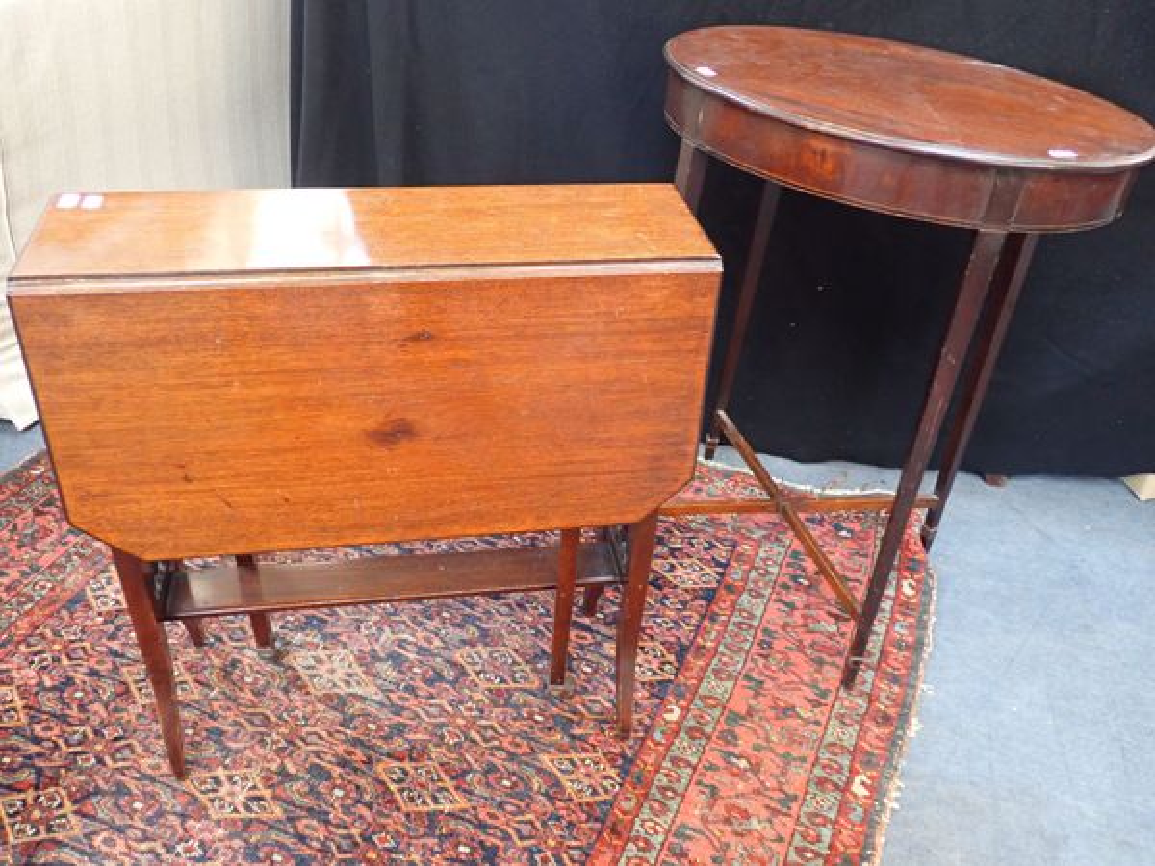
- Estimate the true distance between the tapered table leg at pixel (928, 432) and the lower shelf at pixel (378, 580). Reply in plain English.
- A string stretched from the tapered table leg at pixel (928, 432) to the lower shelf at pixel (378, 580) would measure 2.1 ft.
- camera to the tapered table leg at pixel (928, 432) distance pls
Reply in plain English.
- The tapered table leg at pixel (928, 432) has a depth from the camera of 5.8 ft.
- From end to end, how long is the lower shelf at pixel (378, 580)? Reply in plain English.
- The physical length of the lower shelf at pixel (378, 580) comes to roughly 1.6 ft.
